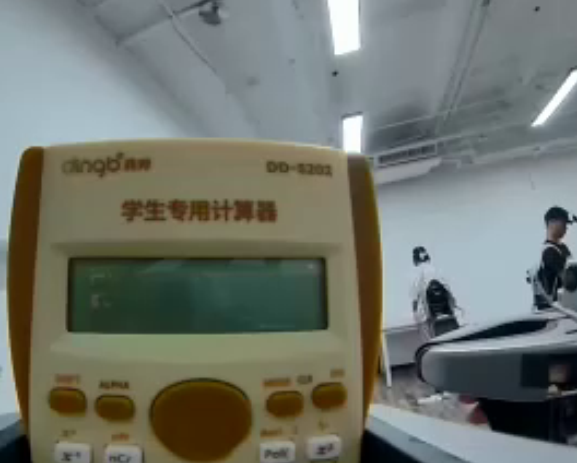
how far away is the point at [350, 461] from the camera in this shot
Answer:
8.1 centimetres
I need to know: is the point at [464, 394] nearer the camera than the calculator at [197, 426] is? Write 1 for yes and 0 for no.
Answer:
0
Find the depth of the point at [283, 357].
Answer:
8.0 centimetres
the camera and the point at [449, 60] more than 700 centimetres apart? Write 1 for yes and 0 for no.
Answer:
0
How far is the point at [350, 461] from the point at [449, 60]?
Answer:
473.4 centimetres
